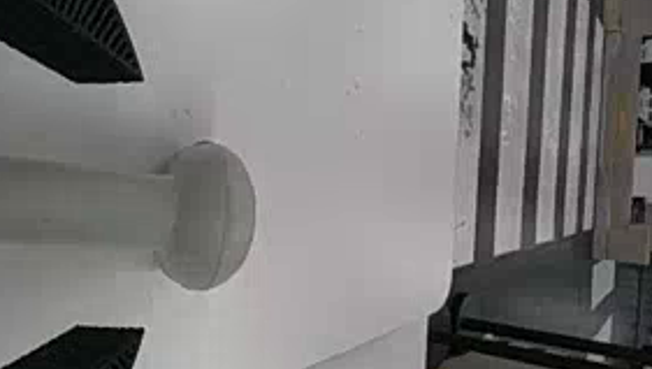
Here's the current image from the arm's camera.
Query: At what distance from the camera does the spot at (481,70) appear? Give it in m. Reply in plain English.
Result: The range from the camera to the spot at (481,70) is 2.71 metres.
Query: Give me the difference in range between the spot at (648,77) and the spot at (279,131), the first being farther. Give it in m. Reply in plain English.
Result: The depth of the spot at (648,77) minus the depth of the spot at (279,131) comes out to 7.57 metres.
Query: How far from the camera would you say the spot at (177,112) is? Give it in m. Reply in plain English.
Result: The spot at (177,112) is at a depth of 0.27 metres.
Query: Tell me if the spot at (625,214) is beyond 10 metres from the camera.
Result: Nope.
Query: Which sits in front relative to the camera, the spot at (523,175) or the spot at (588,295)? Reply in plain English.
Result: Of the spot at (523,175) and the spot at (588,295), nearest the camera position is the spot at (523,175).
